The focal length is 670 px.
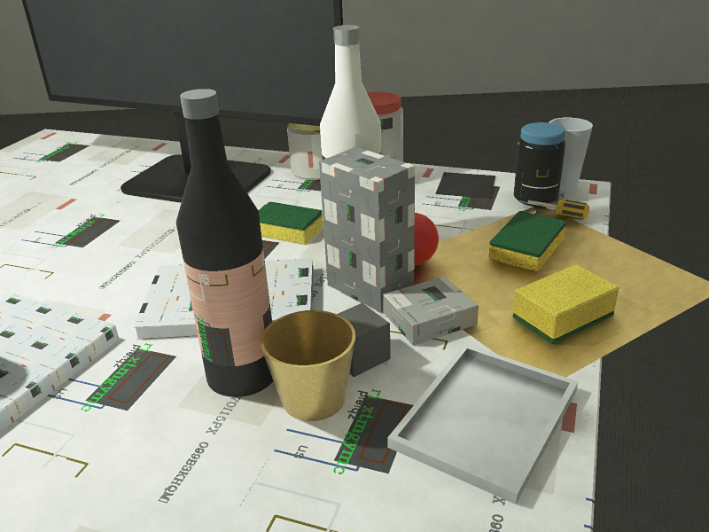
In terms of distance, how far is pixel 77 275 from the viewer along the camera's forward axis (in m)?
0.91

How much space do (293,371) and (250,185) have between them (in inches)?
22.90

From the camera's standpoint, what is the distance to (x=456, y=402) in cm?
65.9

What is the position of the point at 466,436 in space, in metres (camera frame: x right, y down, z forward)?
(0.104, 0.158, 0.619)

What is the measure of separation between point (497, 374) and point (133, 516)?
0.37 m

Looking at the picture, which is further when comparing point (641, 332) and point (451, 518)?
point (641, 332)

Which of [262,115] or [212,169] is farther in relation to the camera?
[262,115]

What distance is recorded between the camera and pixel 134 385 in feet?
2.31

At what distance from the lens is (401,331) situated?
764mm

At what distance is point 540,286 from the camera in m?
0.77

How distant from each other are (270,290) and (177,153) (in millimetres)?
582

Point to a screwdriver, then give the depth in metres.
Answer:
[566, 208], 0.987 metres

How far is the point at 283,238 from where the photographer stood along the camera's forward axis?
37.98 inches

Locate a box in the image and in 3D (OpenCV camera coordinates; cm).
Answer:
(368, 224), at (1.5, -4.6, 75.3)

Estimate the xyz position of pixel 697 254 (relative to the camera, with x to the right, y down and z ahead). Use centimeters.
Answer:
(117.8, -3.8, 230.0)

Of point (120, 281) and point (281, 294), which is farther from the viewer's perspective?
point (120, 281)

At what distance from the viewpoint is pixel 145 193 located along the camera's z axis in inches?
43.80

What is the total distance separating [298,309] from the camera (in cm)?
78.1

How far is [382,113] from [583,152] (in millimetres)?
320

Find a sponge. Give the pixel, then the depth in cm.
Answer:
[527, 240], 88.4 cm

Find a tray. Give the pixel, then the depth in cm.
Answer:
(486, 420), 63.6 cm
